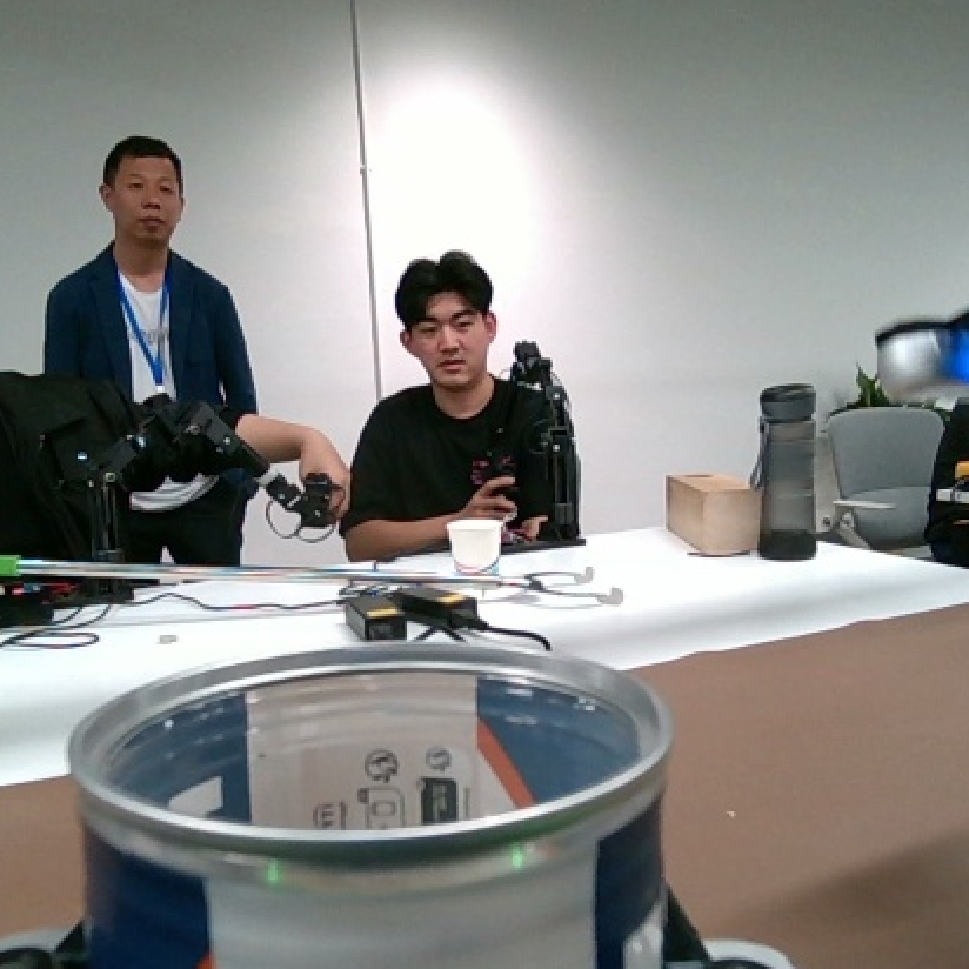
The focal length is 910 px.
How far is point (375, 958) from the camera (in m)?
0.089
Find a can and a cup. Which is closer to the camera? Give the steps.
Can: at (377, 887), depth ~ 8.8 cm
Cup: at (471, 535), depth ~ 121.0 cm
Compare the depths: 8.8 < 121.0
Closer to the camera: can
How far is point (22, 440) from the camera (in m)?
1.412
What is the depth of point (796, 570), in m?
1.188
